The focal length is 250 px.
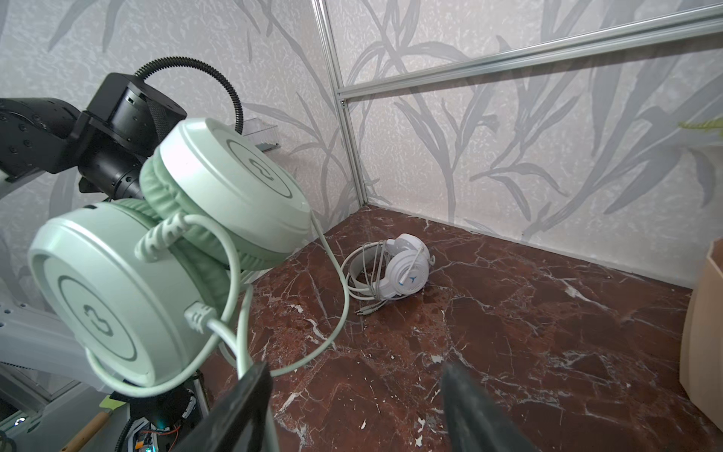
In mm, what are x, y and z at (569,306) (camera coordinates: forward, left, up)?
(466, -399, -135)

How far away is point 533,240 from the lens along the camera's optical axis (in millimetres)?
639

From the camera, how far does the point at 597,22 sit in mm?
412

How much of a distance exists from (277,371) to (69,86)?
0.680 m

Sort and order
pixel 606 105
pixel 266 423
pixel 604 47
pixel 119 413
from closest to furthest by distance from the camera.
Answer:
pixel 266 423, pixel 604 47, pixel 606 105, pixel 119 413

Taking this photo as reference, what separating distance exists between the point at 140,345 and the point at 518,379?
478 millimetres

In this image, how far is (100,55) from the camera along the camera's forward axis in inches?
20.98

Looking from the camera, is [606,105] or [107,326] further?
[606,105]

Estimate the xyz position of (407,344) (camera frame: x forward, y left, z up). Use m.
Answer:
(0.485, -0.106, -0.207)

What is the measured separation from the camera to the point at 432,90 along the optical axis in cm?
66.3

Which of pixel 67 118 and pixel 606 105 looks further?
pixel 606 105

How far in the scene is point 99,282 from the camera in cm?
11.3

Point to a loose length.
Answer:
(347, 307)

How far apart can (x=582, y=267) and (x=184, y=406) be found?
2.695 feet

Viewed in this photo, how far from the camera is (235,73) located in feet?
2.286

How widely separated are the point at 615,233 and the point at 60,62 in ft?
3.788

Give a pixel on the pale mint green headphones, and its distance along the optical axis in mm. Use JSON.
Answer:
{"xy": [117, 298], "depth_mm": 114}

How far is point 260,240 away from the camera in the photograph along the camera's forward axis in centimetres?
14.6

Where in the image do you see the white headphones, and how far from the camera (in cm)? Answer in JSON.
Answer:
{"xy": [403, 266], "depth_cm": 52.9}

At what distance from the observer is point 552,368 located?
39.3cm
